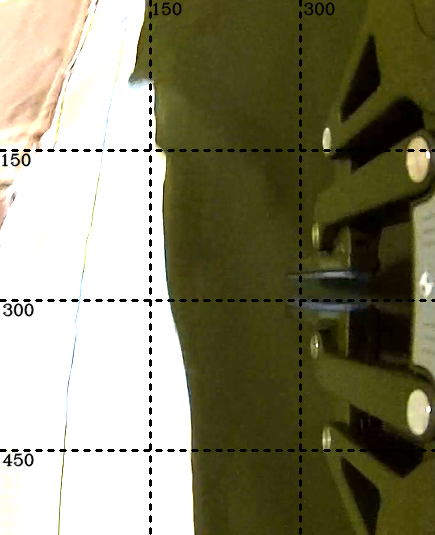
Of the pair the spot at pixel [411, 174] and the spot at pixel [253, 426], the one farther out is the spot at pixel [253, 426].
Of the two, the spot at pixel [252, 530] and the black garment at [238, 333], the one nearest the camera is the spot at pixel [252, 530].
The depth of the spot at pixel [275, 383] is 7.6 inches.
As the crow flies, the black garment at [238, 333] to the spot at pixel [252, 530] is 3.9 inches.
